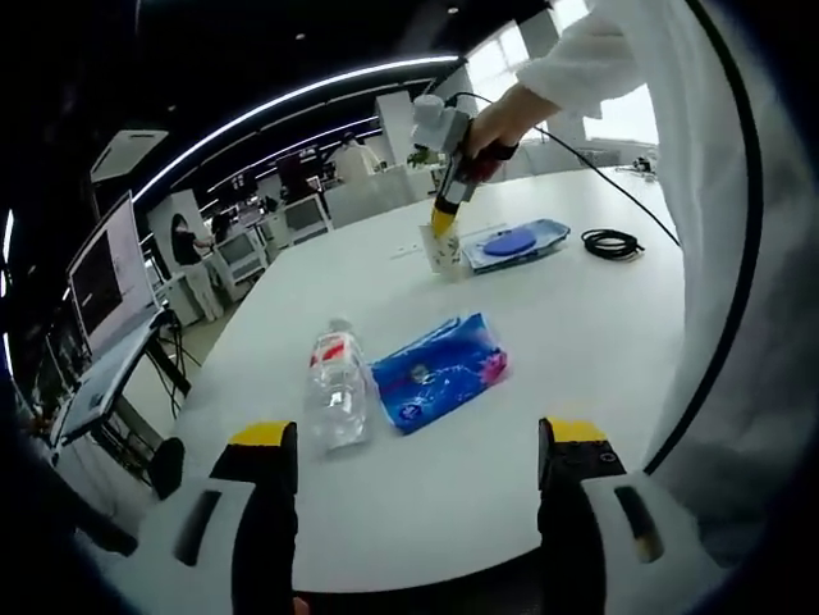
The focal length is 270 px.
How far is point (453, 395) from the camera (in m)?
0.24
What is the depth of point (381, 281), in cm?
52.2
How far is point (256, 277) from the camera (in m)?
2.75
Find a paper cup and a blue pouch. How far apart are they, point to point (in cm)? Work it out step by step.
Paper cup: at (442, 249), depth: about 41.8 cm
Blue pouch: at (456, 361), depth: about 26.9 cm
Gap across the image: about 14.5 cm
Depth gap = 41.8 - 26.9 = 14.9 cm
Total distance = sqrt(gap across the image^2 + depth gap^2) = sqrt(14.5^2 + 14.9^2) = 20.8 cm
